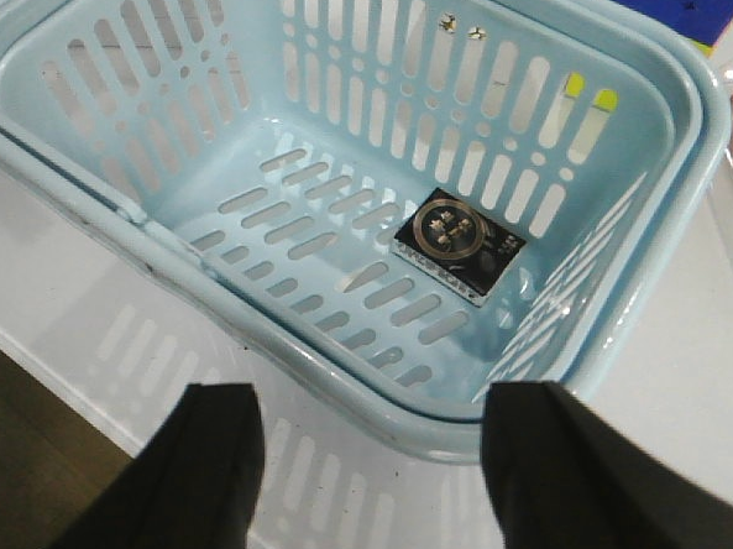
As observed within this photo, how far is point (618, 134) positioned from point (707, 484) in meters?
0.218

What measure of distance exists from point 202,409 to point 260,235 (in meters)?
0.338

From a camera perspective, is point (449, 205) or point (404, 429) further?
point (449, 205)

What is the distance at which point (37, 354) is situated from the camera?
40.2 centimetres

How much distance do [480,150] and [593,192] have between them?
78 millimetres

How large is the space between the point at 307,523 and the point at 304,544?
11 mm

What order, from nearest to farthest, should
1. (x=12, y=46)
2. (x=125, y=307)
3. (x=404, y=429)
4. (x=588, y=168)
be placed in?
(x=404, y=429), (x=12, y=46), (x=588, y=168), (x=125, y=307)

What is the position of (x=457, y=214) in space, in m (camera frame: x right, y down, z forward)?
(0.063, -0.041, 0.419)

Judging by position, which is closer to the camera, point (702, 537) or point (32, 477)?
point (702, 537)

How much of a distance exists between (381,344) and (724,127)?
226 millimetres

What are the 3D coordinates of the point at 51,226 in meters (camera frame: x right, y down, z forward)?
(-0.230, -0.035, 0.444)

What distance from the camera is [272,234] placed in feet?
1.427

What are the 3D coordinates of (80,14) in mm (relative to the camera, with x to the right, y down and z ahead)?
(-146, -133, 309)

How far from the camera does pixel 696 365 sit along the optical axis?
1.333 ft

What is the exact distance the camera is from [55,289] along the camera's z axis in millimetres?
422

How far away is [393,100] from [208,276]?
0.744 feet

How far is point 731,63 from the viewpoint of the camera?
511mm

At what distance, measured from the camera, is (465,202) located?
428mm

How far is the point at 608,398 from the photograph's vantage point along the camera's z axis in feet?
1.295

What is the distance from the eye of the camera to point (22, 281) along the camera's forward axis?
424 mm

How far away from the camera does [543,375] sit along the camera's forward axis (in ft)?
0.689

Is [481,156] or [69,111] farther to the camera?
[481,156]

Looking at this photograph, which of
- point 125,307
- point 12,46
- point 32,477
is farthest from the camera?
point 32,477
